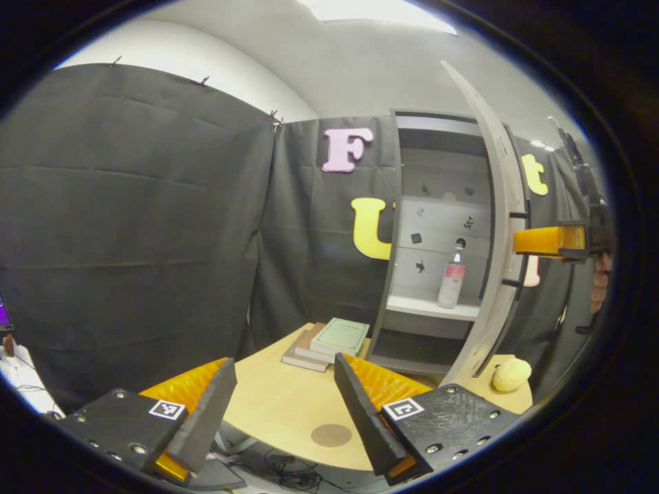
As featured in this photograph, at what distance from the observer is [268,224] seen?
116.1cm

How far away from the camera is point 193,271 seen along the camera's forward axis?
0.829m

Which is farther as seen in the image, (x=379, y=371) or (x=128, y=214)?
(x=128, y=214)

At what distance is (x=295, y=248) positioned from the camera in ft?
3.727

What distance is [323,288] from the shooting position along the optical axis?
3.623 ft

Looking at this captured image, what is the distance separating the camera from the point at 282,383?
0.473m

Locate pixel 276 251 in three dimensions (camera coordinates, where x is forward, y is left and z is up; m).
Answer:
(1.157, 0.286, -0.028)

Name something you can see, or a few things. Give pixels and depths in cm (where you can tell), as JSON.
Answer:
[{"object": "bottle", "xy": [452, 278]}, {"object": "white shelf", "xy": [430, 307]}, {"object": "worktop", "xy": [286, 405], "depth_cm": 38.3}, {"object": "coaster", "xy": [331, 434]}, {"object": "cabinet", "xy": [443, 206]}]

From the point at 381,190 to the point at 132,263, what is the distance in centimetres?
114.2

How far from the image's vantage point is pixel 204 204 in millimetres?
841

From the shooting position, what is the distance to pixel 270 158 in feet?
3.746

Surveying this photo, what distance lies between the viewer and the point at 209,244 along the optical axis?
2.912 ft

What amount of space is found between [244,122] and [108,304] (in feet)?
3.977

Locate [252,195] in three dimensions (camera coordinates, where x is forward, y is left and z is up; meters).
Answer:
(1.089, 0.399, 0.318)

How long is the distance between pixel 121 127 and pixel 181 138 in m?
0.300

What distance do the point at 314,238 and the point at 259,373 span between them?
30.25 inches

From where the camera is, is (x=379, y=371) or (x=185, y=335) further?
(x=185, y=335)

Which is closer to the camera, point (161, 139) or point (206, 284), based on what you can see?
point (161, 139)
